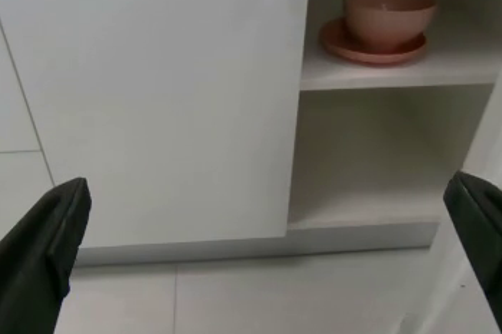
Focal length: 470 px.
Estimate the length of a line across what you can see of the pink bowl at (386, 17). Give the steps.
True size ~ 13.0 cm
Opposite edges: (346, 17), (432, 17)
Size in pixels = 432 - 346 = 86 px
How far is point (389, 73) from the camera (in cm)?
72.0
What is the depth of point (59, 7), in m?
0.579
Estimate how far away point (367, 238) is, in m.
0.965
